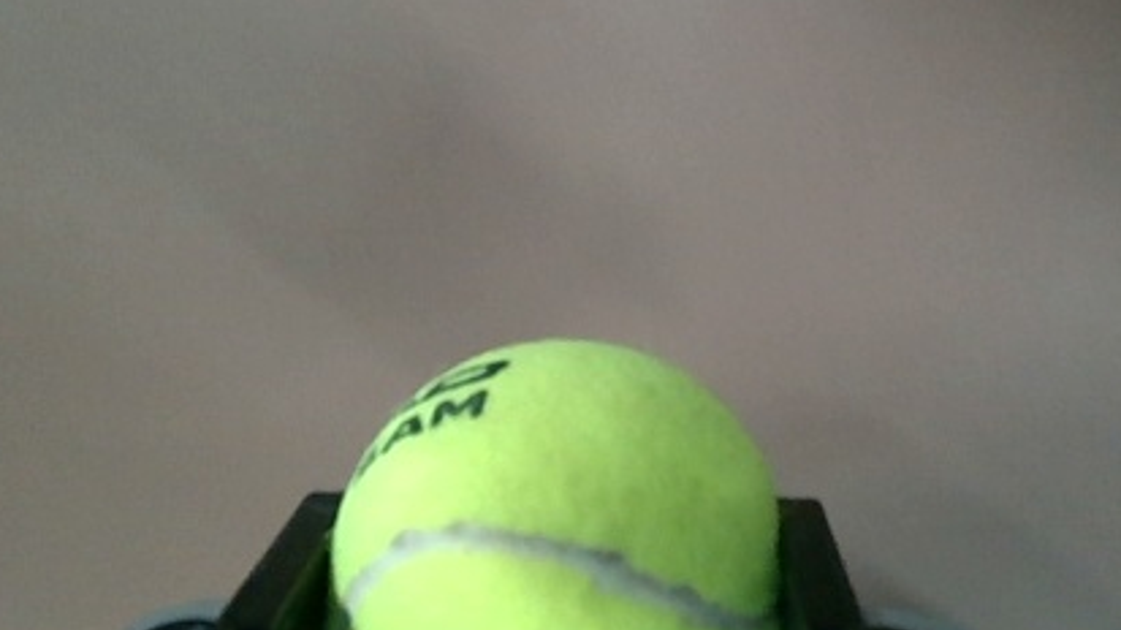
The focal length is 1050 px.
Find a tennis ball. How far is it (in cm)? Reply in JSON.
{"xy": [557, 533], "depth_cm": 12.1}
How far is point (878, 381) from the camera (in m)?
0.27
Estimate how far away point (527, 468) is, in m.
0.12
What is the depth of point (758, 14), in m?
0.27
